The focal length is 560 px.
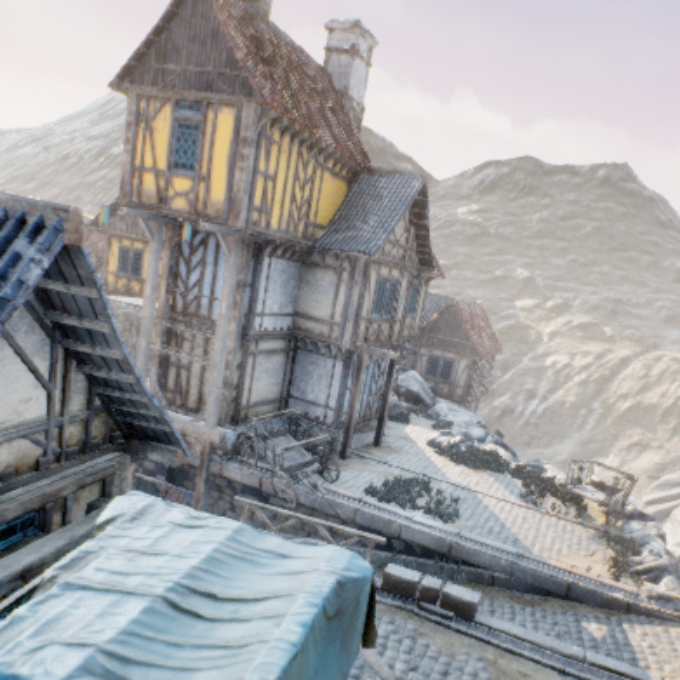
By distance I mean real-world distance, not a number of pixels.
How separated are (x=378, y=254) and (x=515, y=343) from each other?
56808mm

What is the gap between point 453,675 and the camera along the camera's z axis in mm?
8942

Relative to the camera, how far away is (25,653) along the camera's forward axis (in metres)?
4.29

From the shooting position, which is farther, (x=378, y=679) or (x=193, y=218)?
(x=193, y=218)

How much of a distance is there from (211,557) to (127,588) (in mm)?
993

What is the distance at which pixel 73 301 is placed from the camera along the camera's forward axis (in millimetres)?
6172

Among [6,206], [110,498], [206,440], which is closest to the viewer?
[6,206]

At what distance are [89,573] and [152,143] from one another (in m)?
13.4

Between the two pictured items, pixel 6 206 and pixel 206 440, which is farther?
pixel 206 440

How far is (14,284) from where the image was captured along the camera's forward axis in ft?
16.3

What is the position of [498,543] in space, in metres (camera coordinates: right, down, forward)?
(4.32, 5.55, 14.20)

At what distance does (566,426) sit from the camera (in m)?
54.7

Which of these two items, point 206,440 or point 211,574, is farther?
point 206,440

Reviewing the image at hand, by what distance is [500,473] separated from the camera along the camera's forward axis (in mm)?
20694

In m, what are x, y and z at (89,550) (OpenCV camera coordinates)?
(-2.56, 2.21, 5.86)

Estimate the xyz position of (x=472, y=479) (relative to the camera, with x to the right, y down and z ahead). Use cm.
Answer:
(489, 514, 1955)

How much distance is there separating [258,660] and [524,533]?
12914 mm

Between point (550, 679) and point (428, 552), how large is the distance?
5.68 meters

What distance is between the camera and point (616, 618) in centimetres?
1195

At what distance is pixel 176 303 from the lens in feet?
61.4

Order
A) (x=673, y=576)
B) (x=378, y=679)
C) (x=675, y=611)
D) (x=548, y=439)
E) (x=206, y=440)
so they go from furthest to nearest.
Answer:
1. (x=548, y=439)
2. (x=206, y=440)
3. (x=673, y=576)
4. (x=675, y=611)
5. (x=378, y=679)

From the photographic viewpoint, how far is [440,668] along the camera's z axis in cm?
908

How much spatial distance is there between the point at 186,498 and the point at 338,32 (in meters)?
17.0
